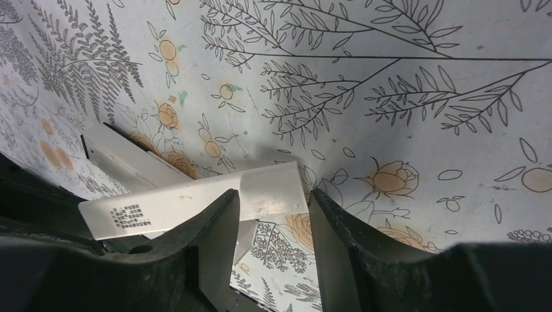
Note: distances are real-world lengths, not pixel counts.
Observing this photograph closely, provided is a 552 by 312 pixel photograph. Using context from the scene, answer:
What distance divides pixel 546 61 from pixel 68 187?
1.508ft

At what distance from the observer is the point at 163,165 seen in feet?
0.68

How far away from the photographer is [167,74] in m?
0.17

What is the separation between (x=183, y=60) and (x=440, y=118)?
12.7cm

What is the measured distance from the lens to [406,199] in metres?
0.12

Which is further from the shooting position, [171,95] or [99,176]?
[99,176]

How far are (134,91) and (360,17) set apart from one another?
0.16 meters

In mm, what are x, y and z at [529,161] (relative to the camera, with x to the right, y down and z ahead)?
(83, 2, 95)

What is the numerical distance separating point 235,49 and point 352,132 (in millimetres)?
66

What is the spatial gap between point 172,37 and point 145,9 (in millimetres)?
21

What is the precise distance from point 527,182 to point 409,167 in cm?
3.7

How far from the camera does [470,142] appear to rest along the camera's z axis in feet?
0.33

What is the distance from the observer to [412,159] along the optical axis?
4.56 inches

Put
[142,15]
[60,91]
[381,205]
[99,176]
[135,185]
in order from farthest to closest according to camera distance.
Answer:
[99,176] > [60,91] > [135,185] > [142,15] > [381,205]

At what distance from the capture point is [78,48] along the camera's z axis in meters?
0.21

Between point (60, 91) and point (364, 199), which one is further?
point (60, 91)

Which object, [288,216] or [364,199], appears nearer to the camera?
[364,199]

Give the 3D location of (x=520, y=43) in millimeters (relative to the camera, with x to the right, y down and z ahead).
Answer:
(70, -32, 83)

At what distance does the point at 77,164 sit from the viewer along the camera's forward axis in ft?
1.05

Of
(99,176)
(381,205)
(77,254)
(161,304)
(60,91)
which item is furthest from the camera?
(99,176)

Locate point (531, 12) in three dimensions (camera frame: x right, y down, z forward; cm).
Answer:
(6.9, -3.9, 7.9)

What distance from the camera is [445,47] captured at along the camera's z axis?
0.306 ft

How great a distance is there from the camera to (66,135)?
29.8 cm
